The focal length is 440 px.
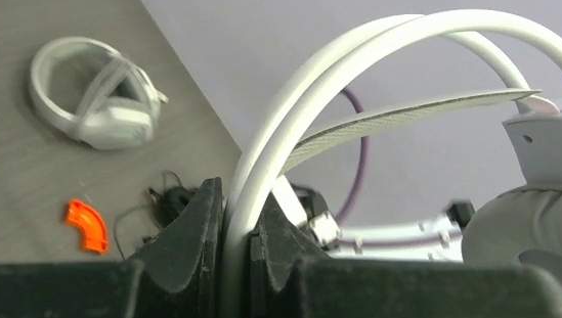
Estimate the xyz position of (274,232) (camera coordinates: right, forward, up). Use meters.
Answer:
(-0.002, 0.099, -0.016)

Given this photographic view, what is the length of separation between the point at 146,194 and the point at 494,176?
1.941 feet

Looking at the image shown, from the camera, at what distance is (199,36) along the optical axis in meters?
0.93

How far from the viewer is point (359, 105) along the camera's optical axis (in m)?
0.84

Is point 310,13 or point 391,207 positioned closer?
point 310,13

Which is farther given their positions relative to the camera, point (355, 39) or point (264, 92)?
point (264, 92)

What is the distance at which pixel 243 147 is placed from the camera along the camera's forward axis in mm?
982

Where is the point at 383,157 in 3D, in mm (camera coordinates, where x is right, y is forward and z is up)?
(192, 862, 3)

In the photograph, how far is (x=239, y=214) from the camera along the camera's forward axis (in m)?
0.10

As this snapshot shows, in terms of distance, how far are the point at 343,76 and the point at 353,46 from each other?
0.01m

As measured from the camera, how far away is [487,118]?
0.76m

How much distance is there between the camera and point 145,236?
27.10 inches

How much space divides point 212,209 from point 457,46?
728mm

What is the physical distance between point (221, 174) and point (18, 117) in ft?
1.28

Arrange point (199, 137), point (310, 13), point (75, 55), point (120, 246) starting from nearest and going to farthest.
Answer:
point (120, 246) → point (75, 55) → point (310, 13) → point (199, 137)

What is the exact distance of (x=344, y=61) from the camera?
108 mm

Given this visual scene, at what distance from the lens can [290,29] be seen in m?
0.84

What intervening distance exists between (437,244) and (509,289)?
1.632 ft

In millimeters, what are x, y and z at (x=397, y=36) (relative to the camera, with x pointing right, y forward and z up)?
(29, 112, 31)

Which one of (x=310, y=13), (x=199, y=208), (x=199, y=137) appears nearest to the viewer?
(x=199, y=208)

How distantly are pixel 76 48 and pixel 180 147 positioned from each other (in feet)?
0.85

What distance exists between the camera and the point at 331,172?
0.93 metres

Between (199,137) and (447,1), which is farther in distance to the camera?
(199,137)
